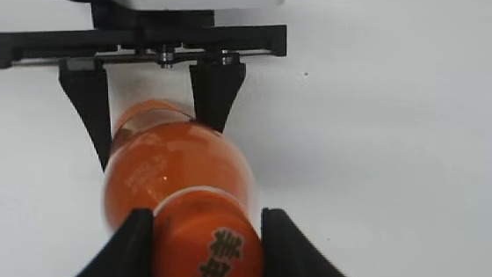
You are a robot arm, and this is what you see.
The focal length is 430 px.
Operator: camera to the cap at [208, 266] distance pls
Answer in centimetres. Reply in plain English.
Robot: Maybe 10.5 cm.
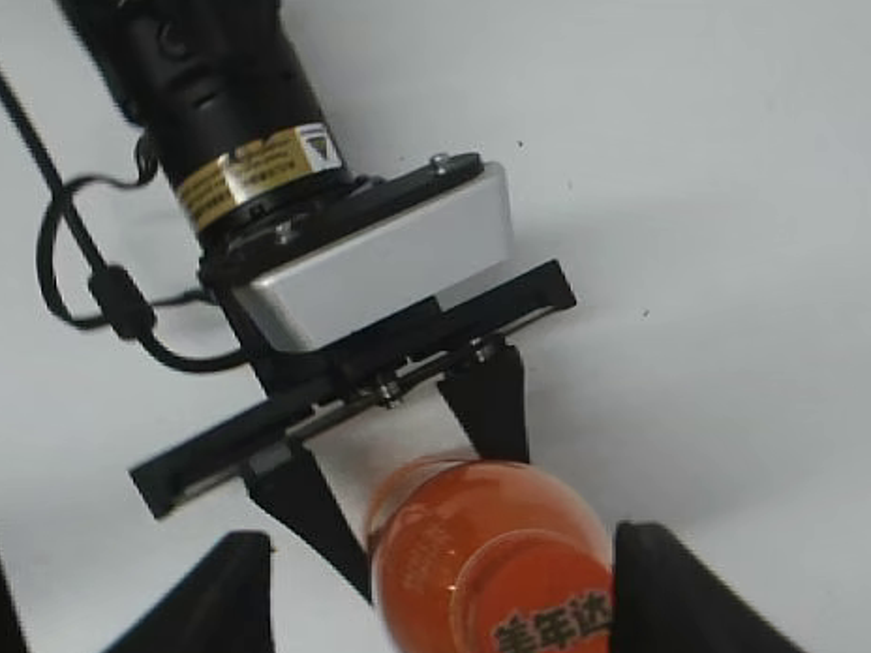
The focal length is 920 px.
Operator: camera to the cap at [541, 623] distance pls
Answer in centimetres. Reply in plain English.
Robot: Maybe 15.8 cm.
